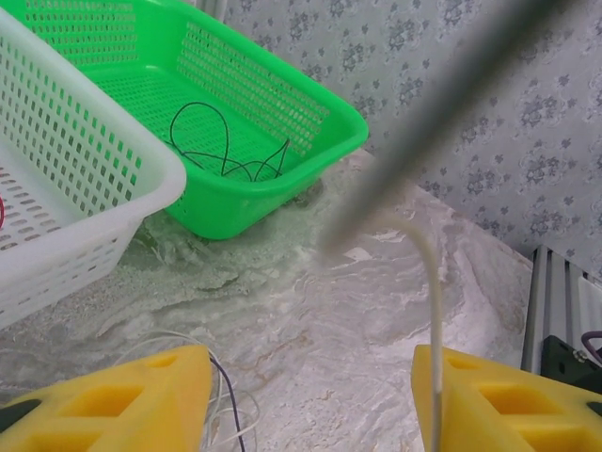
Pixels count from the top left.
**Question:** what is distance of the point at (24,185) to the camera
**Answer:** I'd estimate 12.2 inches.

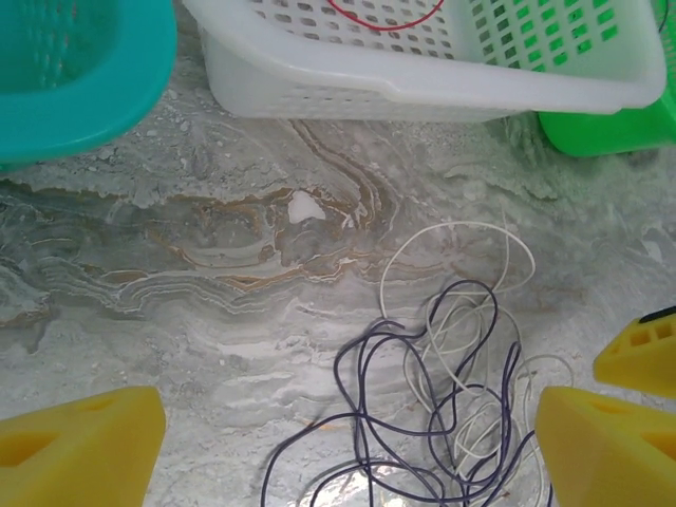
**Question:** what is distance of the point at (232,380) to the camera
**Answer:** I'd estimate 7.5 inches.

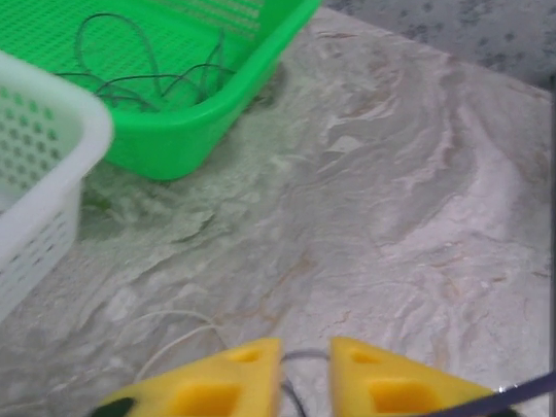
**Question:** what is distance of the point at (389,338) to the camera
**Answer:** I'd estimate 10.7 inches.

